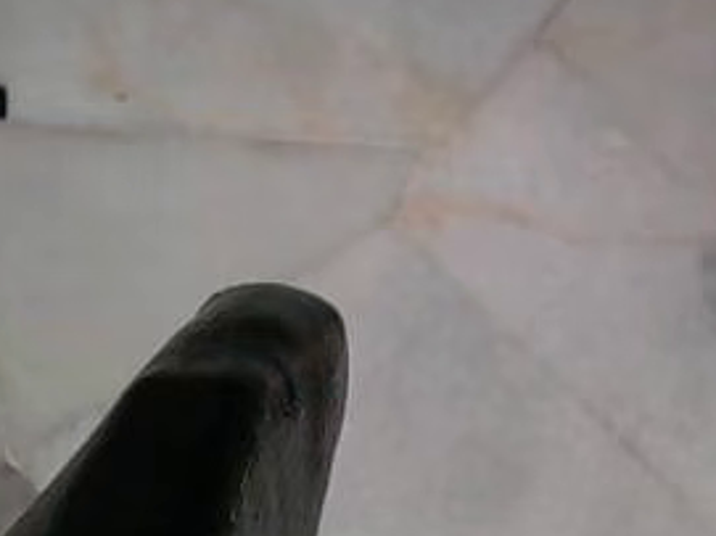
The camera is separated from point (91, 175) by 743 mm.
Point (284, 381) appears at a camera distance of 83 mm.
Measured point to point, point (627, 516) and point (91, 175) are 410 mm apart.
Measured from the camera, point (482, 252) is 659 mm away.
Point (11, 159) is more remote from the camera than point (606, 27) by 141 mm.
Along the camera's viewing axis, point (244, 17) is 694 mm out.
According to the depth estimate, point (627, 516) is 645 mm from the camera.
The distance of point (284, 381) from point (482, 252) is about 583 mm.
